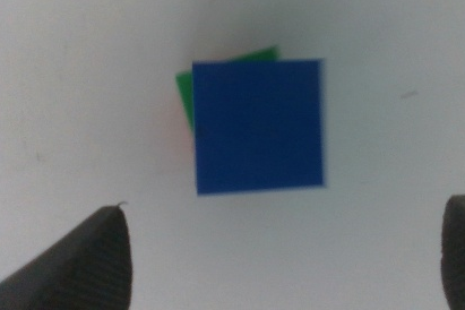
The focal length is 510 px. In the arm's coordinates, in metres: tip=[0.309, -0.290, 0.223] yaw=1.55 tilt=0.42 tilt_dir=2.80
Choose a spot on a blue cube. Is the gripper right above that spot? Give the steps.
Blue cube: at (256, 98)
Where the gripper would land: (252, 179)
Error right in the picture ≈ 0.003 m
Error up in the picture ≈ 0.034 m
Picture right, in the arm's axes = (cos(yaw), sin(yaw)) = (cos(1.55), sin(1.55)) = (0.021, 1.000)
Picture up, in the arm's axes = (-sin(yaw), cos(yaw)) = (-1.000, 0.021)
Move = error right × picture right + error up × picture up = 0.003 × (0.021, 1.000) + 0.034 × (-1.000, 0.021) = (-0.034, 0.004) m
Goal = tip + move = (0.309, -0.290) + (-0.034, 0.004) = (0.275, -0.286) m
Distance to move = √((-0.034)² + 0.004²) = 0.034 m
Lined up (within 0.02 m)? 0.034 ≥ 0.02, so no
